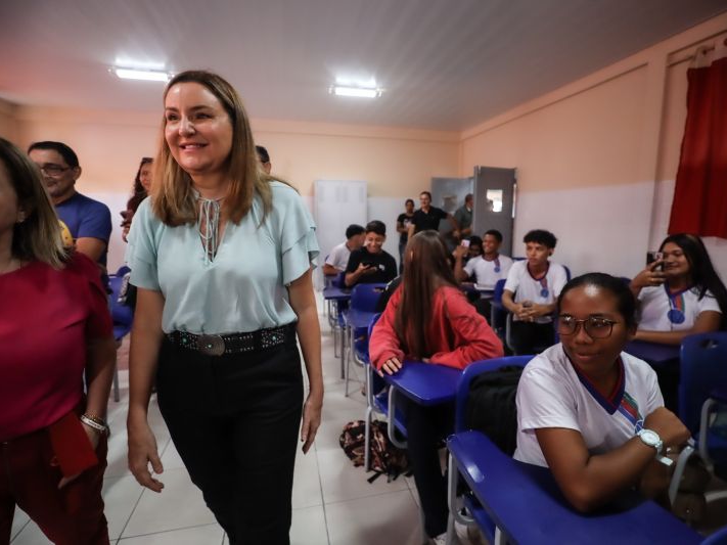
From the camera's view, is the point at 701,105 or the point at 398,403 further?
the point at 701,105

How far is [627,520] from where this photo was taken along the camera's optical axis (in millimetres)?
806

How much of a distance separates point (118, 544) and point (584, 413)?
78.4 inches

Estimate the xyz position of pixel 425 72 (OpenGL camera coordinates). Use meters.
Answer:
(0.79, 2.52, -4.58)

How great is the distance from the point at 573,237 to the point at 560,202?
0.56 meters

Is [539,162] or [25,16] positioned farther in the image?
[539,162]

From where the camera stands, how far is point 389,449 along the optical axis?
7.00ft

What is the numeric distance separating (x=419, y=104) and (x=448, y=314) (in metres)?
5.17

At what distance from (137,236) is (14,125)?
7768mm

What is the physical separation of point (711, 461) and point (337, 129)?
23.5 ft

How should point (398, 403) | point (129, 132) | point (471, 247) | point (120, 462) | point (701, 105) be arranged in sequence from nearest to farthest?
point (398, 403) → point (120, 462) → point (701, 105) → point (471, 247) → point (129, 132)

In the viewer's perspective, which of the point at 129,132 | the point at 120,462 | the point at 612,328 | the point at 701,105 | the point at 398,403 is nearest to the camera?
the point at 612,328

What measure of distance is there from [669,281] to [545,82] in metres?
3.63

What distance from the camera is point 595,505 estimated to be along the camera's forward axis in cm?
82

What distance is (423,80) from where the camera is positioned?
4.87m

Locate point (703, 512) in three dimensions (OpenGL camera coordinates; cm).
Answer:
(163, -115, -170)

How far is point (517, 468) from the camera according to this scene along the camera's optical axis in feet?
3.16

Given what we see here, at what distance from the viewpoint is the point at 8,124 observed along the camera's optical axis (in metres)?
6.15

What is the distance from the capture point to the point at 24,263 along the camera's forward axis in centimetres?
96

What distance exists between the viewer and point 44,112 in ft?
20.8

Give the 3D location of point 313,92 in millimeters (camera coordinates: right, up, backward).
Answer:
(-731, 2655, -5442)

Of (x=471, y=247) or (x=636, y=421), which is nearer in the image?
(x=636, y=421)

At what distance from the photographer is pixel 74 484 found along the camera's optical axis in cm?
98
